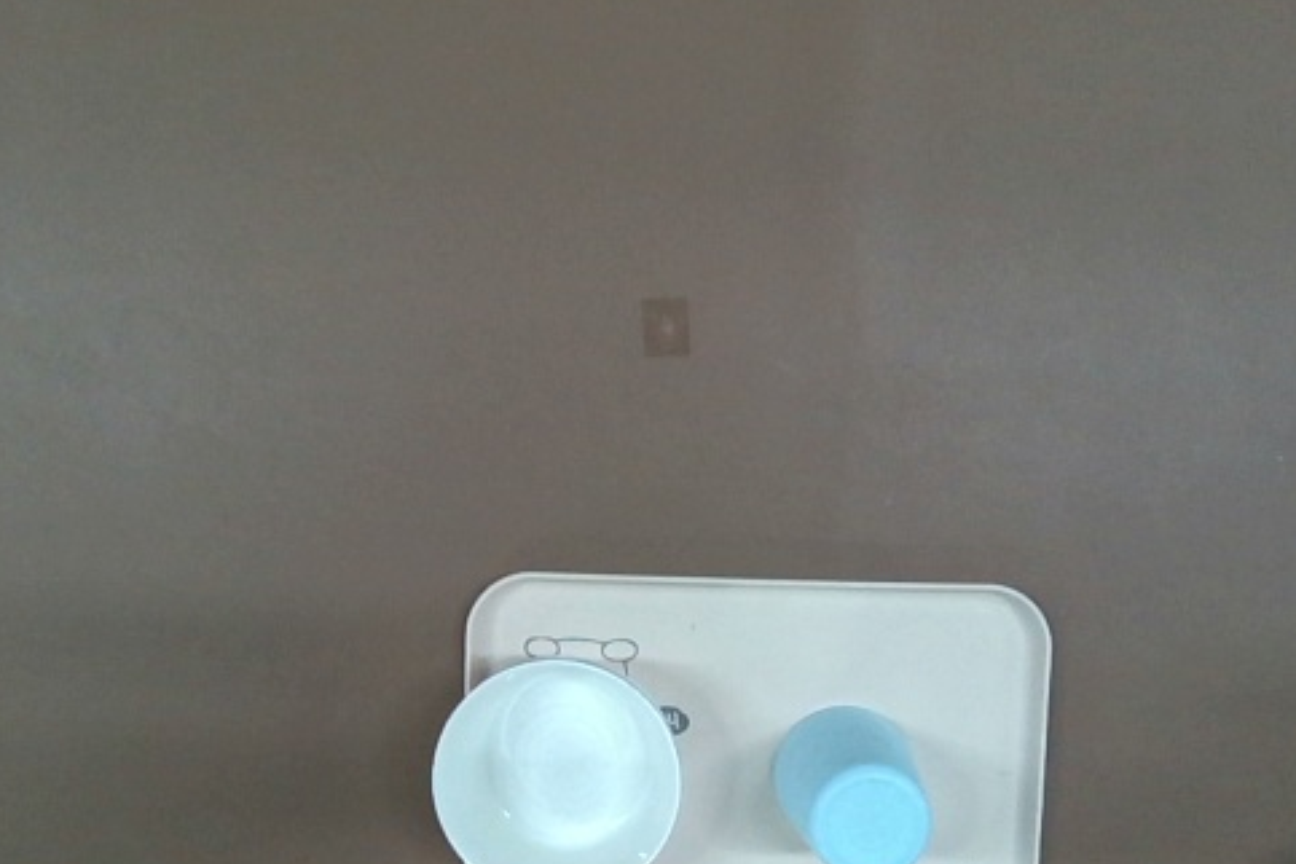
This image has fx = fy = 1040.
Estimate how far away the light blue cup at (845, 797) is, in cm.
48.9
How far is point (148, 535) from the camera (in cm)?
54.7
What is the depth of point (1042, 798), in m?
0.560
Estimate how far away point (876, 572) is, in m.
0.550
